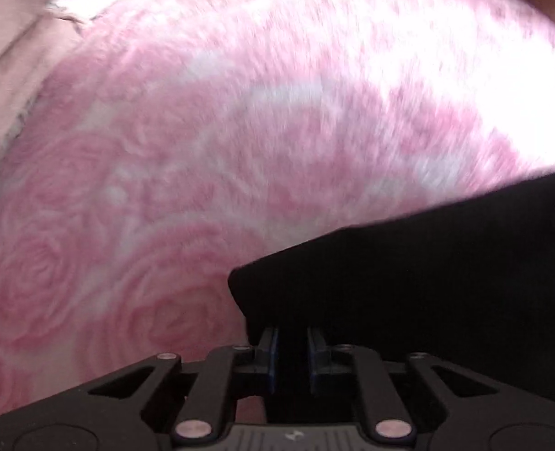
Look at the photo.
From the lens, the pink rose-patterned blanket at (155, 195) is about 25 cm away.
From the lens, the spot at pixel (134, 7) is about 39 cm away.
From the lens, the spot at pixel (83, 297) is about 21 cm away.
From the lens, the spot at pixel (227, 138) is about 27 cm away.
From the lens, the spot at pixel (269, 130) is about 26 cm away.
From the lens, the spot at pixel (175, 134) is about 28 cm away.
